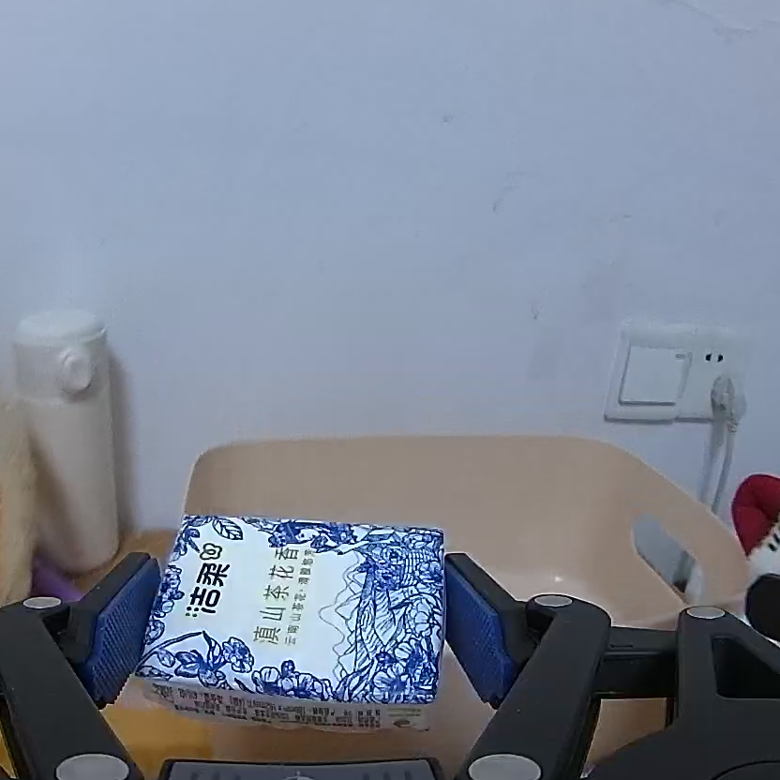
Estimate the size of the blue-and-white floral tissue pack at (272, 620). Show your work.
Actual size ≈ 5.4 cm
Endpoints: (152, 613), (442, 632)
Apparent size = √((442 - 152)² + (632 - 613)²) = 291 px
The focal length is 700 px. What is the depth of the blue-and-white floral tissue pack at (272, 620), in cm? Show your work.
Depth = focal length · actual size / apparent size = 700 · 5.4 / 291 = 13.0 cm
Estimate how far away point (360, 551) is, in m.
0.134
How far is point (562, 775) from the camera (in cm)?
6.1
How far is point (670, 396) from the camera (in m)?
0.583
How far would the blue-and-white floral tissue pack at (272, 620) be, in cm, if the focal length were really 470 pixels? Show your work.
Depth = focal length · actual size / apparent size = 470 · 5.4 / 291 = 8.7 cm
